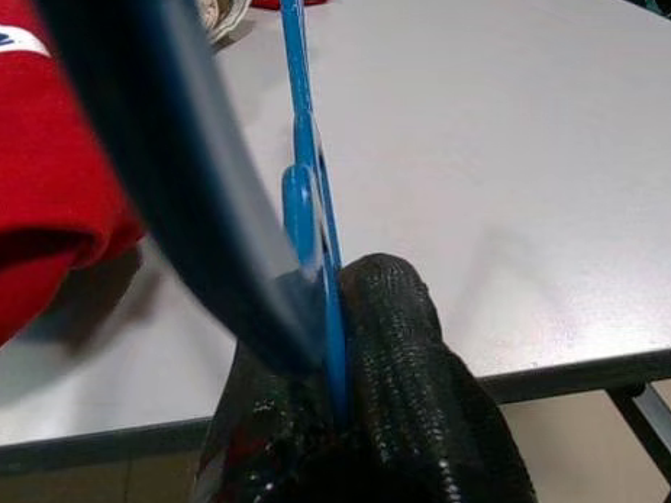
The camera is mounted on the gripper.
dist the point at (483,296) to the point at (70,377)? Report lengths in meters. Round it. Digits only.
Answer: 0.16
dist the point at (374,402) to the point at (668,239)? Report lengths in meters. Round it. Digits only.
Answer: 0.26
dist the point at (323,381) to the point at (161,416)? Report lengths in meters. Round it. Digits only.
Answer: 0.14
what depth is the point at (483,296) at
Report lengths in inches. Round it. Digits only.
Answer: 9
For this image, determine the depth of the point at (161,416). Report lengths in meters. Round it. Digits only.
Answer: 0.19
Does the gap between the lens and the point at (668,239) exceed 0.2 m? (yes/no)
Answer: Yes
